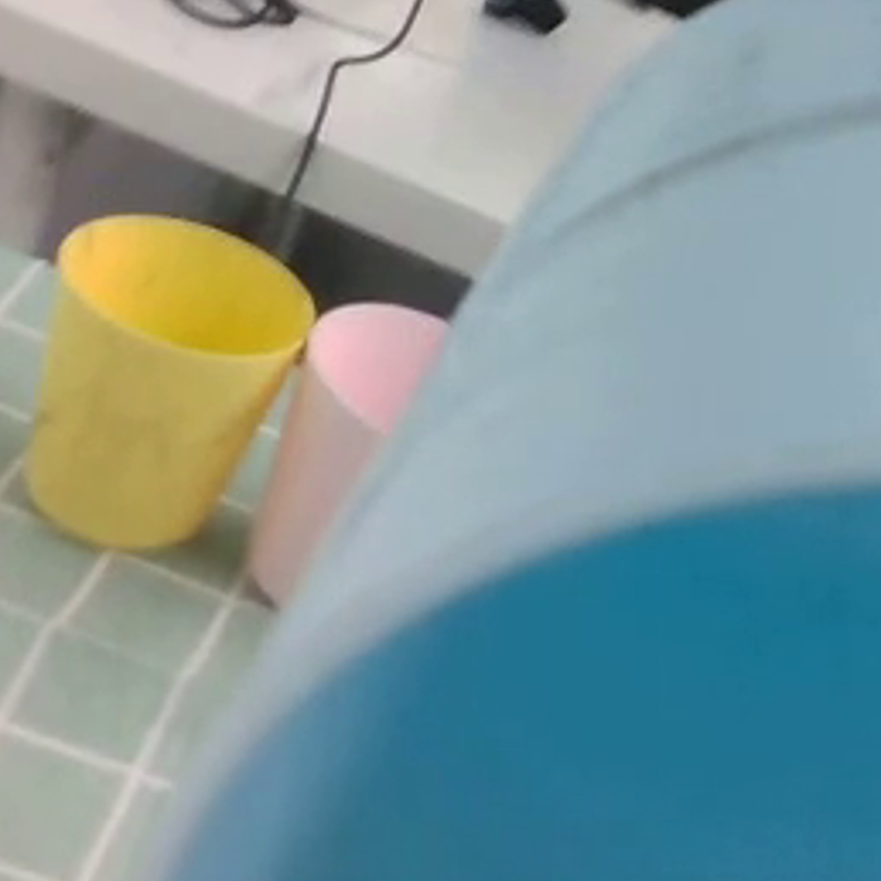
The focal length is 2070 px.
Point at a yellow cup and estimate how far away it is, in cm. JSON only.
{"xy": [138, 449], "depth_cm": 61.8}
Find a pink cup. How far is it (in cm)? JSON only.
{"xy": [370, 353], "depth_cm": 66.4}
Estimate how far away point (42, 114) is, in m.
1.050
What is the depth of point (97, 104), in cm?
97.1
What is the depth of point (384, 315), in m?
0.673
